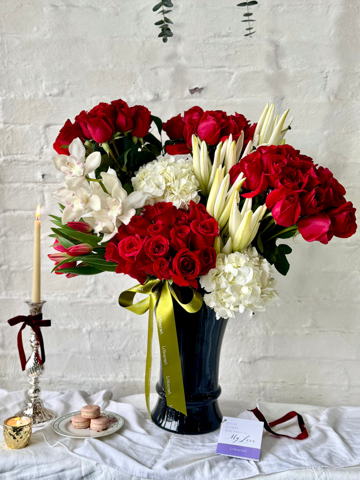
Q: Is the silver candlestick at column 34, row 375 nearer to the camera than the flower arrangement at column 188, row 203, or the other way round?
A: Depth-wise, of the flower arrangement at column 188, row 203 and the silver candlestick at column 34, row 375, the nearer is the flower arrangement.
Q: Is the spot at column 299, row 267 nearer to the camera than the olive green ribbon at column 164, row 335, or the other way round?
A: Depth-wise, of the olive green ribbon at column 164, row 335 and the spot at column 299, row 267, the nearer is the olive green ribbon at column 164, row 335.
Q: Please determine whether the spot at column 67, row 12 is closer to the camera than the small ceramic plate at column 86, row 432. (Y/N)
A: N
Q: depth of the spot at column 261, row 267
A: The estimated depth of the spot at column 261, row 267 from the camera is 143.4 cm.
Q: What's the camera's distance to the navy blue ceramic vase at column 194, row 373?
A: In camera coordinates, the navy blue ceramic vase at column 194, row 373 has a depth of 158.2 cm.
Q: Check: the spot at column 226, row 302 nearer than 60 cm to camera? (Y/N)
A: N
